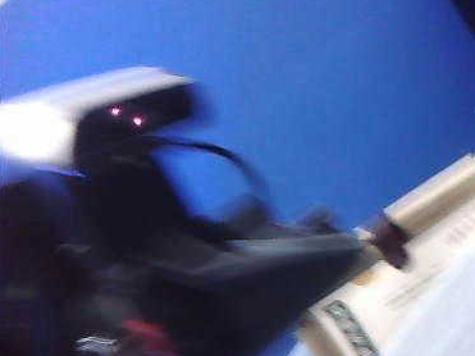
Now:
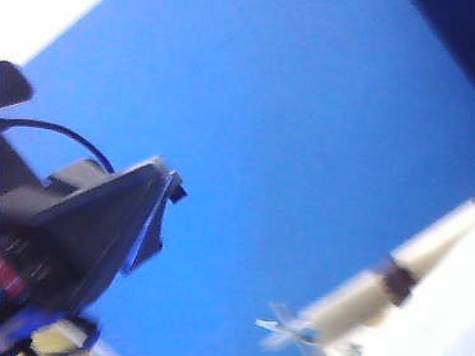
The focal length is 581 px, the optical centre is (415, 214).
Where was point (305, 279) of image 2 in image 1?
hidden
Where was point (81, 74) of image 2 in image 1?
[51, 26]
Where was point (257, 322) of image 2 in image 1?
hidden
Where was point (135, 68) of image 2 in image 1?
[109, 21]
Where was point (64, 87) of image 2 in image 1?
[34, 40]
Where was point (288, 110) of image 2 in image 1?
[271, 70]
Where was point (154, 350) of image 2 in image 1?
hidden
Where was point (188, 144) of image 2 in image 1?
hidden
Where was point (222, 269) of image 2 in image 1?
hidden
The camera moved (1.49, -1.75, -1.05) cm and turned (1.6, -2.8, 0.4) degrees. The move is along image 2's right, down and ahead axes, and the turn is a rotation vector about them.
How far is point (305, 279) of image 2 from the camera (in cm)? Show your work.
In image 1: hidden, so can't triangulate
Estimated depth ≈ 61.4 cm
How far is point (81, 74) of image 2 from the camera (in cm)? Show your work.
In image 1: (51, 26)
Lens distortion: small
Corrected for the turn = (51, 26) rotated by (-1.6, 2.8, -0.4) degrees = (91, 51)
Parallax in y = 51 − 74 = -23 px
Pixels from centre = 51 − 214 = -163 px
Depth = (focal length × move down − pixels from centre × move ahead) / parallax = (581 × (-1.75) − (-163) × (-1.05)) / (-23) = (-1016.75 − 171.15) / (-23) = -1187.9 / (-23) = 51.6 cm
